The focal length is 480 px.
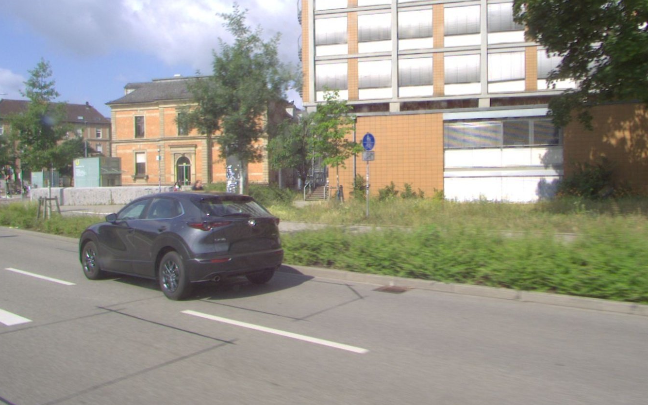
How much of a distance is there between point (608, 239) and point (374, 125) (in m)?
19.6

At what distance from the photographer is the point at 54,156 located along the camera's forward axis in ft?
61.4

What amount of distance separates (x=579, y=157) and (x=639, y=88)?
1247cm

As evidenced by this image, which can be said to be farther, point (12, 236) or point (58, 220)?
point (58, 220)

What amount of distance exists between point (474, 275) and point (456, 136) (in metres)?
21.1

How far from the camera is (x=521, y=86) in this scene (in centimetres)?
3505

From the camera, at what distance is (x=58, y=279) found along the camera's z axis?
865 cm

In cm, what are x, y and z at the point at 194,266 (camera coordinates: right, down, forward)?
(-174, 82, 655)

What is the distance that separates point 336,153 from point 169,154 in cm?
3884

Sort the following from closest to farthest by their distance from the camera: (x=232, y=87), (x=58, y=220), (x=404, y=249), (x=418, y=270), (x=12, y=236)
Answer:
(x=418, y=270), (x=404, y=249), (x=232, y=87), (x=12, y=236), (x=58, y=220)

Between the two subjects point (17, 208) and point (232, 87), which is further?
point (17, 208)

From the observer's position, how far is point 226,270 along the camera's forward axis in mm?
6584

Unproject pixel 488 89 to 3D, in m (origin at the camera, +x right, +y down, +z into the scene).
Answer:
(12.59, -8.25, 35.66)

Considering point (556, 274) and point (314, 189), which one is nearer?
point (556, 274)

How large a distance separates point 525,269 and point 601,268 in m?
0.96

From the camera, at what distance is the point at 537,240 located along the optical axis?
7737 millimetres

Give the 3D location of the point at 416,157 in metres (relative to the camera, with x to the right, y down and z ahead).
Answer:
(4.97, -2.31, 25.15)

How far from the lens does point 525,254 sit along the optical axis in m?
7.01

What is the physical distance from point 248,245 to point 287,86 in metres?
4.91

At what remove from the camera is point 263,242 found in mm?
7084

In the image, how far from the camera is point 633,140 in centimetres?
2186

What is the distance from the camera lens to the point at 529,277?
6.70 m

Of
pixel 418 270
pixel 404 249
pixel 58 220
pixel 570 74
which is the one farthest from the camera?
pixel 58 220
